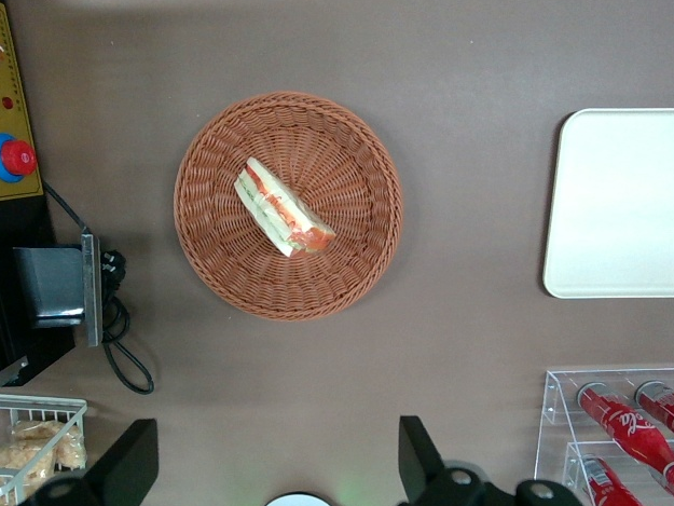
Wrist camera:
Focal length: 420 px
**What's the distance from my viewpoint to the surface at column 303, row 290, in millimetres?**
Around 594 mm.

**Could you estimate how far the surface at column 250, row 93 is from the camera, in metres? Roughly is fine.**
The surface at column 250, row 93 sits about 0.55 m away.

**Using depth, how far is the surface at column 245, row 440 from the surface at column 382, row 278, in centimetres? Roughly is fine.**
It comes to 35 cm.

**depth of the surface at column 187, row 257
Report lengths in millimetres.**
Roughly 550 mm.

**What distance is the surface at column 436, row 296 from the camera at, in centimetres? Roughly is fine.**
Roughly 62 cm from the viewpoint.

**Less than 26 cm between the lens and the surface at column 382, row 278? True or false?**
False.

